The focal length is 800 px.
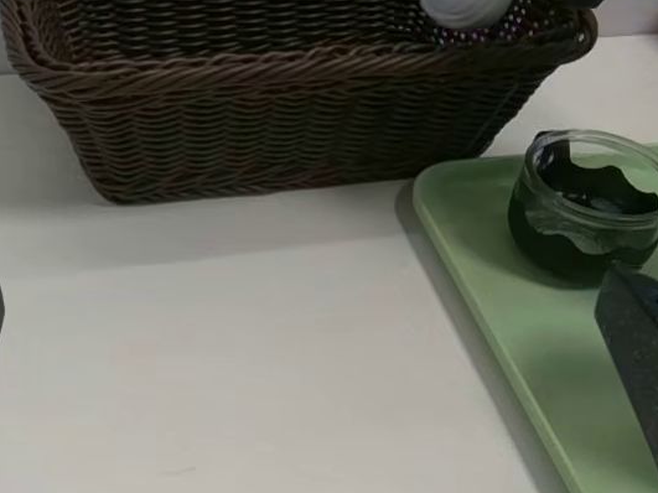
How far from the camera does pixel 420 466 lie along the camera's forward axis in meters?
0.326

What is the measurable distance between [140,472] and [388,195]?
0.222 metres

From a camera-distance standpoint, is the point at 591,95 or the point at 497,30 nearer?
the point at 497,30

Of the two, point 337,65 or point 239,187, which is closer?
point 337,65

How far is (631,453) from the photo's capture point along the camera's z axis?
33.9 centimetres

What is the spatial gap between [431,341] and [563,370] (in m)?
0.059

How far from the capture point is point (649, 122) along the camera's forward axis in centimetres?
55.9

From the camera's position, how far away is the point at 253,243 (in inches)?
16.58

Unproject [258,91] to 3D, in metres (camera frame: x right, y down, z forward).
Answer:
(-0.034, -0.071, 0.375)

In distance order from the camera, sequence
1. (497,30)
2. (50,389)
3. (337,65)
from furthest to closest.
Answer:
1. (497,30)
2. (337,65)
3. (50,389)

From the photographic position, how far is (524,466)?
332mm

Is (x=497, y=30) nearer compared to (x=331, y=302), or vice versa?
(x=331, y=302)

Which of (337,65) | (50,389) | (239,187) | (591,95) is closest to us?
(50,389)

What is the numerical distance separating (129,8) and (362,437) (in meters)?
0.324

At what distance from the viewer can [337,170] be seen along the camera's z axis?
45.4 cm

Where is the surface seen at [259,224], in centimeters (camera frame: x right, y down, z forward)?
(-3.9, -1.1, 43.2)

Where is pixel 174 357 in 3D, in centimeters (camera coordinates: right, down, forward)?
(-7.1, 5.0, 35.5)

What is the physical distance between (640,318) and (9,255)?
1.129 ft

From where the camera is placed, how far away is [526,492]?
1.057 feet

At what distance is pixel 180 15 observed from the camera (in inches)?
20.60

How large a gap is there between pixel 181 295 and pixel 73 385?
7.3 cm

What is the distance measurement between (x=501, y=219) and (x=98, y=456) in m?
0.252

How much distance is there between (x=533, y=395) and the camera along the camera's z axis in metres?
0.358
